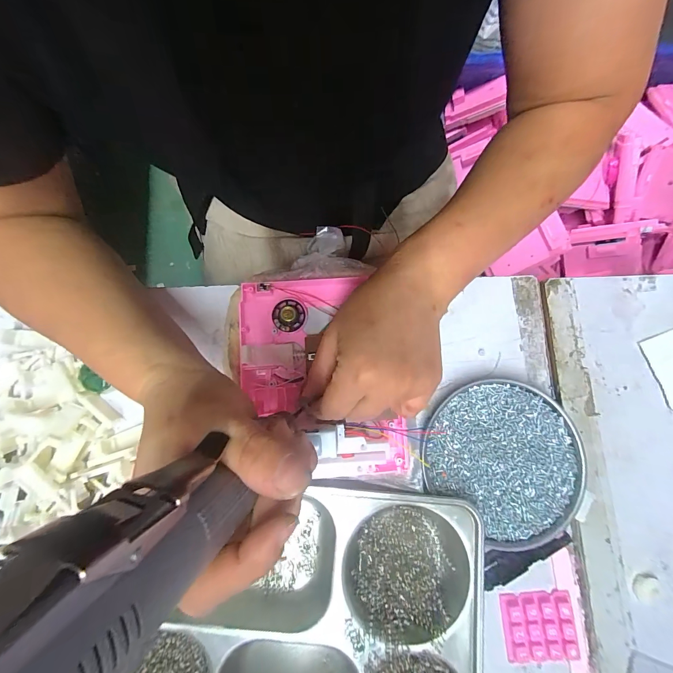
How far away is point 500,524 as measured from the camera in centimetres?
27.8

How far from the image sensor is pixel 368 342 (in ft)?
0.661

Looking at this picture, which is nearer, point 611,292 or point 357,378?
point 357,378

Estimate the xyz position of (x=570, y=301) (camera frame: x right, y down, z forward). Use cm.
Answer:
(22.9, -3.4, 31.7)

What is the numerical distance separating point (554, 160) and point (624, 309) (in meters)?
0.183

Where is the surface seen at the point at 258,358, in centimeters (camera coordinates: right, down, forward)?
(-6.4, 1.8, 27.6)

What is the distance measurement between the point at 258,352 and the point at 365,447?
115 millimetres

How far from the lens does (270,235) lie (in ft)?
1.294

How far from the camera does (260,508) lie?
0.147m

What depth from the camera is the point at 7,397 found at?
0.308 metres

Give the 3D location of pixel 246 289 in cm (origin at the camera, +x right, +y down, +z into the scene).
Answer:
(-7.7, -4.1, 28.5)

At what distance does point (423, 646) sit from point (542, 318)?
296mm

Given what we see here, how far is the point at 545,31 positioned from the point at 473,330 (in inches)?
8.85

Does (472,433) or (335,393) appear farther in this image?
(472,433)

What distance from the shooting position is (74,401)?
0.982 ft

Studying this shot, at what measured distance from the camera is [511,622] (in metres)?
0.276

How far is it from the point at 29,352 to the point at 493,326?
17.46 inches

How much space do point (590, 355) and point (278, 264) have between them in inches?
13.37

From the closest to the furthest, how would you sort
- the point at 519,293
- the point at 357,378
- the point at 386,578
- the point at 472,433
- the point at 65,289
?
the point at 357,378, the point at 65,289, the point at 386,578, the point at 472,433, the point at 519,293

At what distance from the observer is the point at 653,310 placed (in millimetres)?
319

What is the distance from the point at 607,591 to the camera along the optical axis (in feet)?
0.911

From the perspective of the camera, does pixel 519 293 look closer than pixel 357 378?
No

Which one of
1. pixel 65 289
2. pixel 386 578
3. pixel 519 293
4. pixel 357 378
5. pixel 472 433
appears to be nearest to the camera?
pixel 357 378
